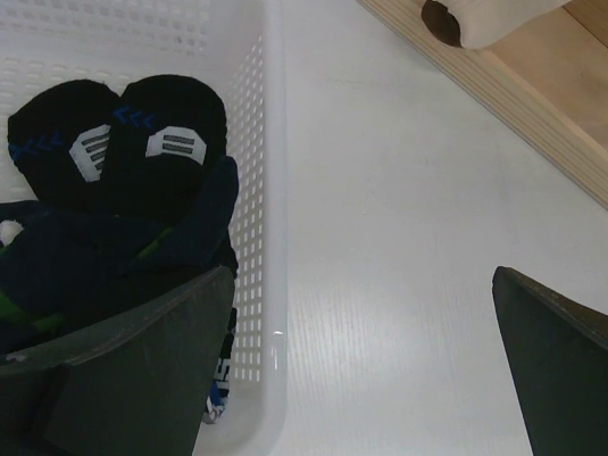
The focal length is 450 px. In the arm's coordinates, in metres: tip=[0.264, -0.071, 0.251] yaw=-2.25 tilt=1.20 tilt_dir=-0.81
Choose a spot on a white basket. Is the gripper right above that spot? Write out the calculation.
White basket: pixel (115, 15)
Going straight down, the gripper lands at: (292, 314)
Gap right in the image ≈ -0.138 m
Gap up in the image ≈ 0.222 m
Image right, in the arm's axes = (cos(yaw), sin(yaw)) = (cos(-2.25), sin(-2.25)) = (-0.628, -0.778)
Image up, in the arm's axes = (-sin(yaw), cos(yaw)) = (0.778, -0.628)
Move = gap right × image right + gap up × image up = -0.138 × (-0.628, -0.778) + 0.222 × (0.778, -0.628) = (0.259, -0.032) m
New position = tip + move = (0.264, -0.071) + (0.259, -0.032) = (0.523, -0.103) m
Distance to move = √(0.259² + (-0.032)²) = 0.261 m
Lined up (within 0.02 m)? 0.261 ≥ 0.02, so no
